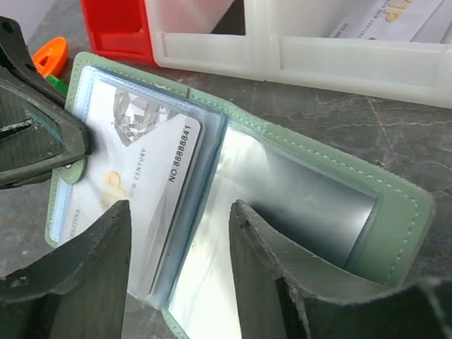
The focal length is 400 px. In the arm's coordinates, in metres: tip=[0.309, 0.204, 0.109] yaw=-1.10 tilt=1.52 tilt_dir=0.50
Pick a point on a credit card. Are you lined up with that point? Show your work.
Credit card: pixel (147, 136)
Going straight down, the gripper lands at: (200, 221)
Error right in the picture ≈ -0.010 m
Error up in the picture ≈ 0.032 m
Picture right, in the arm's axes = (cos(yaw), sin(yaw)) = (cos(-1.10), sin(-1.10)) = (0.454, -0.891)
Picture up, in the arm's axes = (-sin(yaw), cos(yaw)) = (0.891, 0.454)
Move = error right × picture right + error up × picture up = -0.010 × (0.454, -0.891) + 0.032 × (0.891, 0.454) = (0.024, 0.023) m
Goal = tip + move = (0.309, 0.204) + (0.024, 0.023) = (0.333, 0.227) m
Length of the move = √(0.024² + 0.023²) = 0.033 m
Lined up (within 0.02 m)? 0.033 ≥ 0.02, so no
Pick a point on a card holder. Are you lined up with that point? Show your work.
Card holder: pixel (350, 211)
Going straight down, the gripper lands at: (200, 221)
Error right in the picture ≈ 0.057 m
Error up in the picture ≈ -0.014 m (measured in the arm's xy plane; from this camera angle, the point appears above the landing spot)
Picture right, in the arm's axes = (cos(yaw), sin(yaw)) = (cos(-1.10), sin(-1.10)) = (0.454, -0.891)
Picture up, in the arm's axes = (-sin(yaw), cos(yaw)) = (0.891, 0.454)
Move = error right × picture right + error up × picture up = 0.057 × (0.454, -0.891) + (-0.014) × (0.891, 0.454) = (0.013, -0.057) m
Goal = tip + move = (0.309, 0.204) + (0.013, -0.057) = (0.322, 0.147) m
Length of the move = √(0.013² + (-0.057)²) = 0.058 m
Lined up (within 0.02 m)? 0.058 ≥ 0.02, so no
